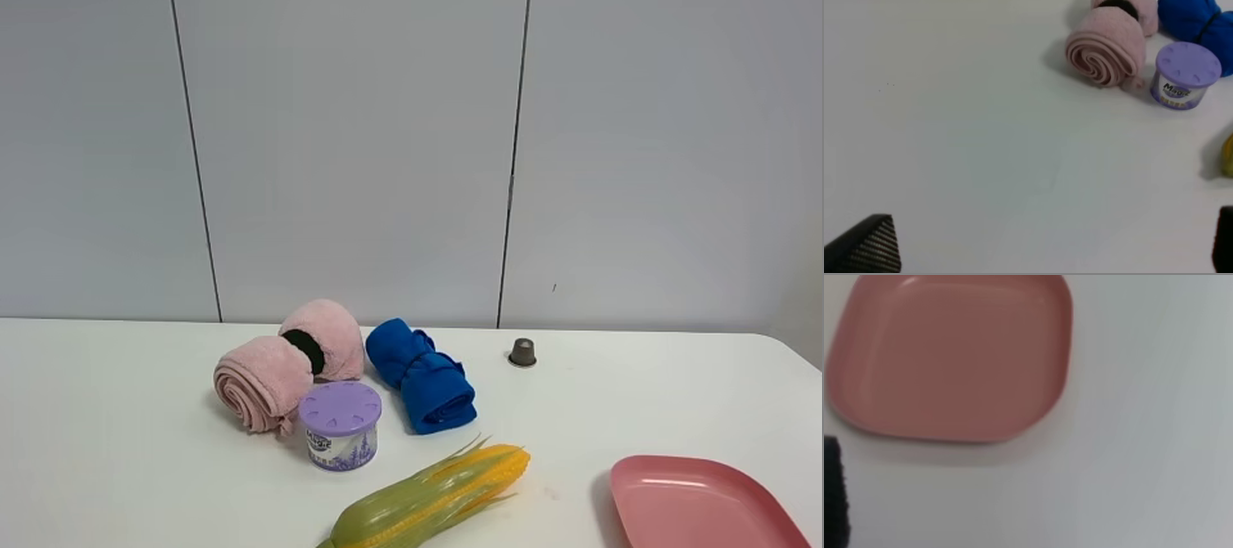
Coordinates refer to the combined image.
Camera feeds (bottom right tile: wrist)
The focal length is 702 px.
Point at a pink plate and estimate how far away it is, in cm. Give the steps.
Pixel: (951, 340)
Edges: (836, 334), (1069, 352)
Size in the image = sqrt((1069 - 836)^2 + (352 - 334)^2) = 234 px
Actual size ≈ 13.5 cm
Depth = focal length * actual size / size in the image = 702 * 13.5 / 234 = 40.5 cm
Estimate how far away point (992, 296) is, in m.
0.453
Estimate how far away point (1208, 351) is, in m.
0.437
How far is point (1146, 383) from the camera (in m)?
0.420
